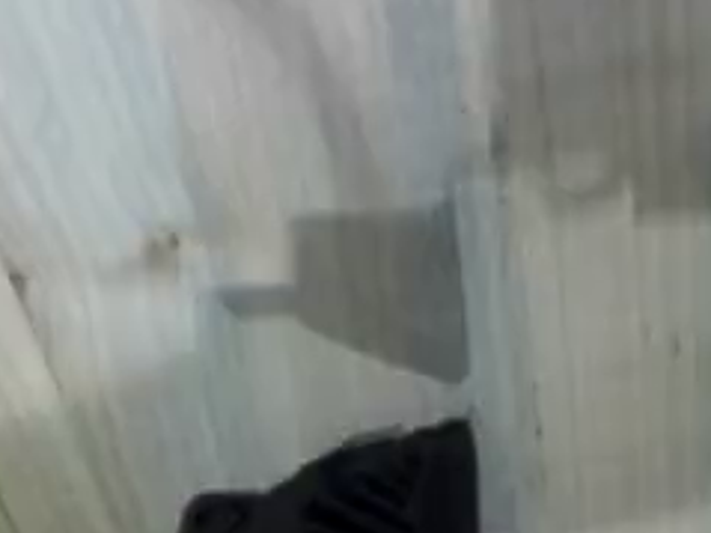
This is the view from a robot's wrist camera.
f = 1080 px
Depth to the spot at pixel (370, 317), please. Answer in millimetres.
205 millimetres, roughly.
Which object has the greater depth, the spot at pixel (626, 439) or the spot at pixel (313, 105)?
Farther: the spot at pixel (626, 439)
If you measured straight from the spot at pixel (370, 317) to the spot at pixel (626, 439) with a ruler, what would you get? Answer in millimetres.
Around 62 millimetres.
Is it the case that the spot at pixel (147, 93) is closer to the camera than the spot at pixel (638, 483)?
Yep.
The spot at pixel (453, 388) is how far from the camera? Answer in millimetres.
About 214 millimetres from the camera.
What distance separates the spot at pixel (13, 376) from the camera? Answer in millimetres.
Estimated at 211 millimetres.
